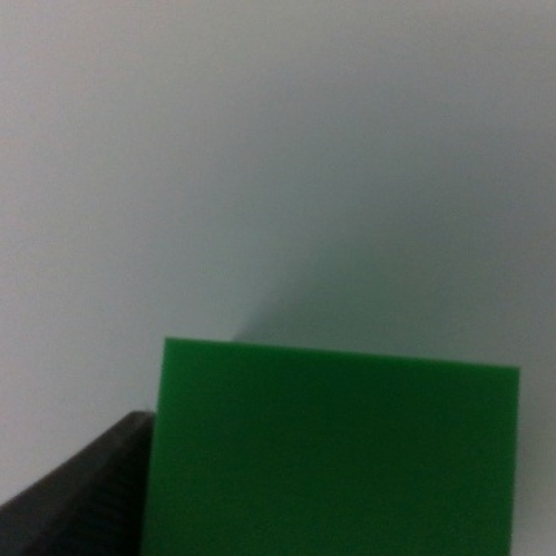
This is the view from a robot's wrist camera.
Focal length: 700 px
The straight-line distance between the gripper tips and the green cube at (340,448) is 1.7 centimetres.
